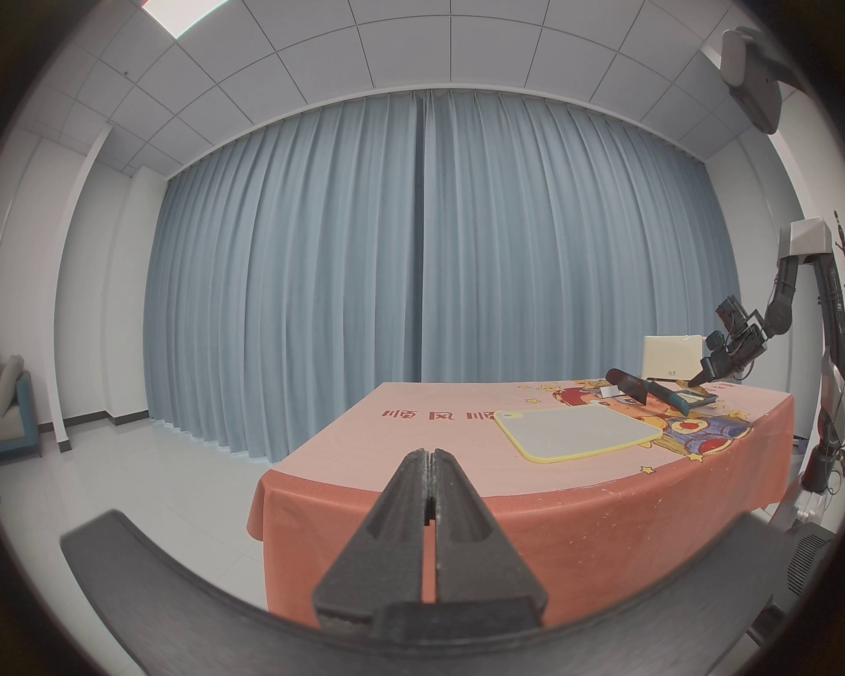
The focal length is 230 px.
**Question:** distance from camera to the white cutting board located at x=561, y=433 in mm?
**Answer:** 310 mm.

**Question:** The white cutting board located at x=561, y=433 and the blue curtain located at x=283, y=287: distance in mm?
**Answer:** 1599 mm.

